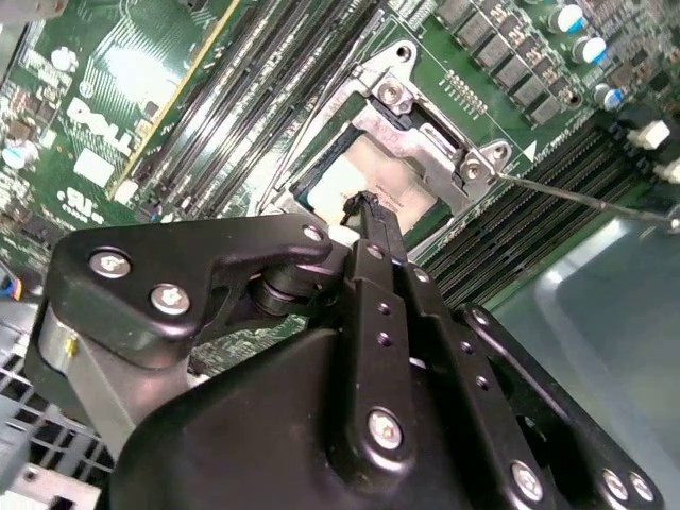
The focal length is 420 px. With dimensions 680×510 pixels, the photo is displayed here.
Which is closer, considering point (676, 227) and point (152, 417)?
point (152, 417)

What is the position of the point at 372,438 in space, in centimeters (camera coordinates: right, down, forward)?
(0.5, 2.7, 6.2)

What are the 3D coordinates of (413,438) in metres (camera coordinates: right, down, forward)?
(0.012, 0.029, 0.066)

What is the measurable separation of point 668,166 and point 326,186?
0.437 feet

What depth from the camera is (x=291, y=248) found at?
10.7 cm

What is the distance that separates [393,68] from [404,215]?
0.191 feet

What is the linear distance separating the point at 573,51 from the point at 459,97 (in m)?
0.04

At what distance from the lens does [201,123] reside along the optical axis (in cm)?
16.4

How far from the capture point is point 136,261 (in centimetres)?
7.7

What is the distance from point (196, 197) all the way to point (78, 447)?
163 mm

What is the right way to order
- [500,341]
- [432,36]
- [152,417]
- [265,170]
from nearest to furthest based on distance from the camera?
[152,417] < [500,341] < [432,36] < [265,170]

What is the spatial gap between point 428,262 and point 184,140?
0.12 m

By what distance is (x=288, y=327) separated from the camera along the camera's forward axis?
0.22 m

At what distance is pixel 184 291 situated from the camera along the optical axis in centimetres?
7.7

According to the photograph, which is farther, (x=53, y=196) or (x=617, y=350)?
(x=53, y=196)

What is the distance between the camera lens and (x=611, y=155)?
6.76 inches

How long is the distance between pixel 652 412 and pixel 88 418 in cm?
16.2

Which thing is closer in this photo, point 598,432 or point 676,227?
point 598,432

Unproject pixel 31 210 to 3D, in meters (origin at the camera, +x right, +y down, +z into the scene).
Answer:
(-0.138, -0.018, 0.187)

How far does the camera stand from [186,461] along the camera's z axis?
5.4cm

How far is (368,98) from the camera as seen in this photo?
0.16 metres

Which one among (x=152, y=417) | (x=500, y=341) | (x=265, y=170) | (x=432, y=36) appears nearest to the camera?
(x=152, y=417)

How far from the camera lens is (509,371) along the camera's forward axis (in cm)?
10.9
